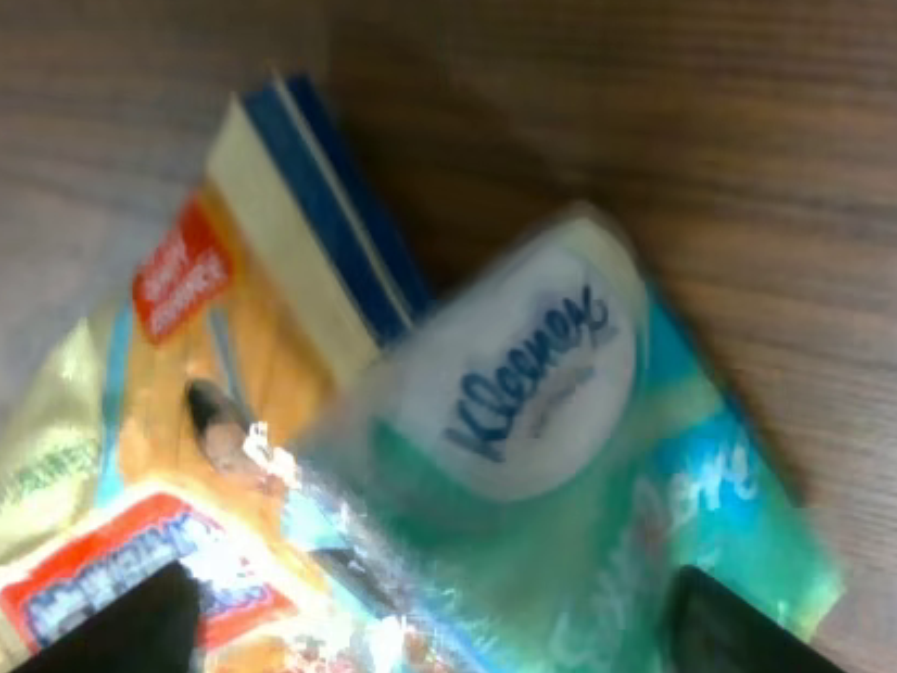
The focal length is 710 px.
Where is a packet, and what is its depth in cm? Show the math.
Pixel: (535, 461)
Opposite edges: (415, 333), (659, 669)
Apparent size = sqrt((659 - 415)**2 + (669 - 333)**2) = 415 px
Physical size ~ 5.4 cm
Depth = focal length * physical size / apparent size = 710 * 5.4 / 415 = 9.2 cm
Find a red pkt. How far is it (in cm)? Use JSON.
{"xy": [183, 274], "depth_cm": 11.6}
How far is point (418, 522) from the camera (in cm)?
8.1
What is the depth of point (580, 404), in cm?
9.0
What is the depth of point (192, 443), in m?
0.12
